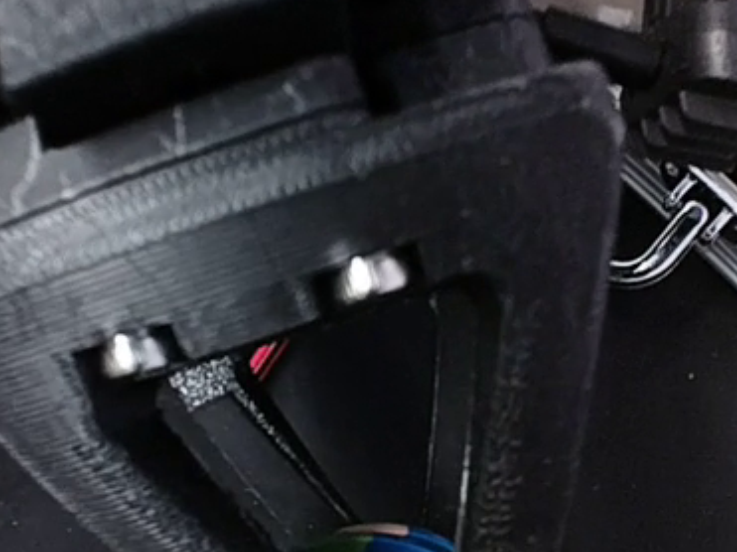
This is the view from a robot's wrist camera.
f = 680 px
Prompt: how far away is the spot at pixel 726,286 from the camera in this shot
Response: 201 millimeters.

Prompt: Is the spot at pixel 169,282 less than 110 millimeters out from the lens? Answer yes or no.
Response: Yes.

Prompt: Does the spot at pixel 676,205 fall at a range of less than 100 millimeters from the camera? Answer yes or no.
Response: No.

